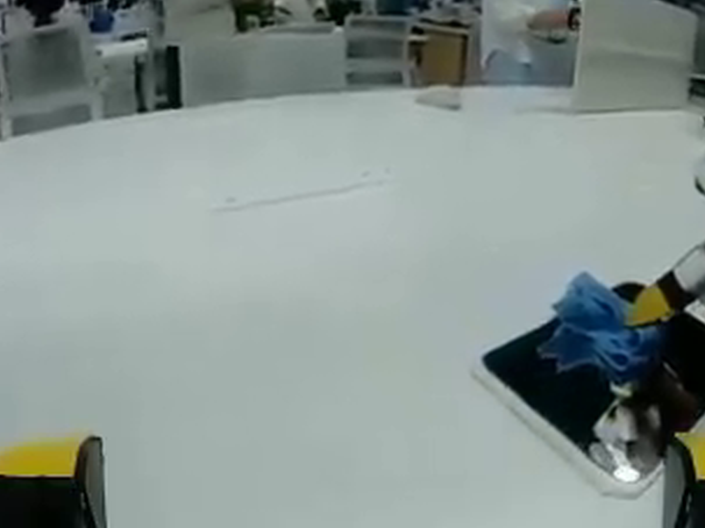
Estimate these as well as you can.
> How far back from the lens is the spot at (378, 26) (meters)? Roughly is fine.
I'd estimate 3.09 m.
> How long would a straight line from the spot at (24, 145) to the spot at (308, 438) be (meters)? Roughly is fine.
That's roughly 1.26 m.
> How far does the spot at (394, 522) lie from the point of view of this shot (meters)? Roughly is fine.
I'd estimate 0.27 m.
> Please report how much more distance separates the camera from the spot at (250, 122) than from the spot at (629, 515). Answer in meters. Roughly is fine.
0.88 m.
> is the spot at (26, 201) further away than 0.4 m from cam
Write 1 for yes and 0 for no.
1
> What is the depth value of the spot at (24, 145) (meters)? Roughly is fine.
1.11 m or so.
